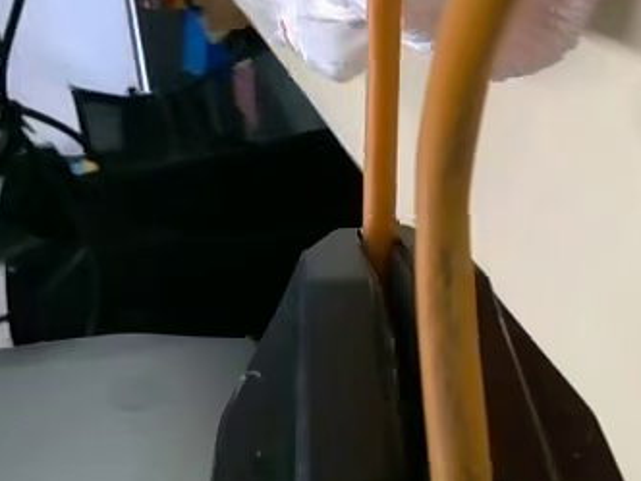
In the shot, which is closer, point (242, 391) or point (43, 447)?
point (242, 391)

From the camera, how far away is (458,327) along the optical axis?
0.061 m

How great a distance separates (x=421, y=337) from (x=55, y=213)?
1.537 ft

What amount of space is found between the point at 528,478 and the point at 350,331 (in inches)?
0.75

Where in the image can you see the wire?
(452, 205)

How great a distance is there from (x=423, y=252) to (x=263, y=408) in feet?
0.064

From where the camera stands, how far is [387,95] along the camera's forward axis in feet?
0.261

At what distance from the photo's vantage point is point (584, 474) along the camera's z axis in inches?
2.45

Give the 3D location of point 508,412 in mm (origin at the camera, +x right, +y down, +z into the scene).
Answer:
(15, 14, 64)

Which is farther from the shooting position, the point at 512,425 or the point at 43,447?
the point at 43,447

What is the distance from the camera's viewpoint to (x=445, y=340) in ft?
0.199

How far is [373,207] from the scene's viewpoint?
84 mm

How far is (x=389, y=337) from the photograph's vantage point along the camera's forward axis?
72 mm

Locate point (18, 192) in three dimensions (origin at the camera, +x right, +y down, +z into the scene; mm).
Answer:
(-190, -31, 473)

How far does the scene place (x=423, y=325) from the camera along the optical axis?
6.2cm

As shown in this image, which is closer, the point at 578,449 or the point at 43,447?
the point at 578,449

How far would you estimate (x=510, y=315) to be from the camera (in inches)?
2.86
